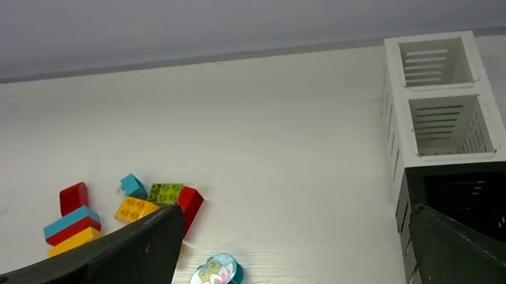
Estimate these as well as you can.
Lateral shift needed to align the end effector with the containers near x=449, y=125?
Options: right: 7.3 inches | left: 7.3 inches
right: 7.3 inches
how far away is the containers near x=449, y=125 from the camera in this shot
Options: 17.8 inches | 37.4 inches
17.8 inches
